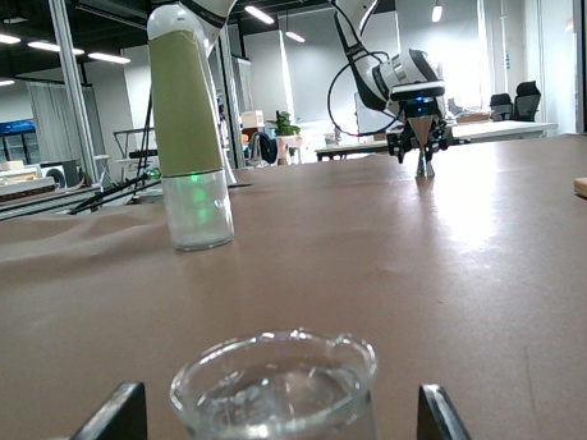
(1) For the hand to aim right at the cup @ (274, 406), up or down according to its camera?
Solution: down
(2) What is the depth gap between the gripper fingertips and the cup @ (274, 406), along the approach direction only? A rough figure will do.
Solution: 1 inch
